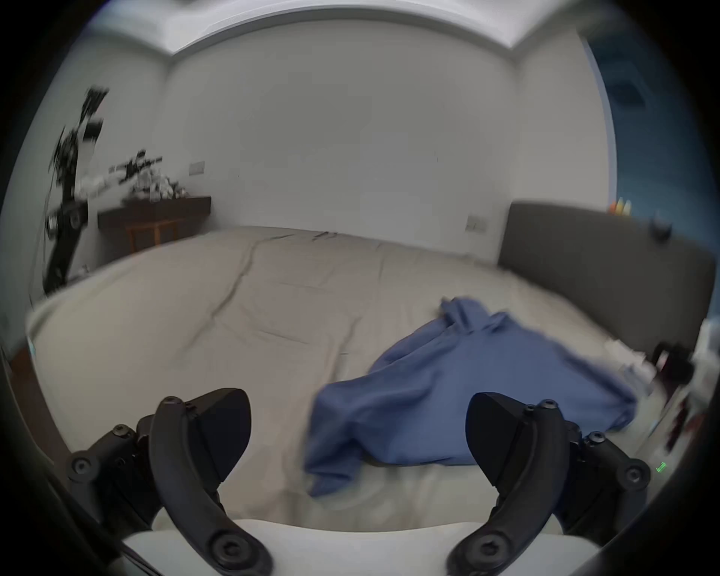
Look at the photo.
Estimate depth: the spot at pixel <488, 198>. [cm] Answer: 127.4 centimetres
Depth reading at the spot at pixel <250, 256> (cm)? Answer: 62.9 centimetres
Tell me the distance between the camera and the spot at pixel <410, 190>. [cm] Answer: 128.7 centimetres
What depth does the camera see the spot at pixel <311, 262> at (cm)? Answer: 63.7 centimetres
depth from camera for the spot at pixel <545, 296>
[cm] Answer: 67.2 centimetres
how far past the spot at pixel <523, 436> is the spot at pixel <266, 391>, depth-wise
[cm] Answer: 16.7 centimetres
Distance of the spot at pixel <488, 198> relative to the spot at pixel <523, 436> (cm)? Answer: 165.9 centimetres
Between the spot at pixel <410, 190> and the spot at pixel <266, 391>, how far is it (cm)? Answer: 139.0 centimetres
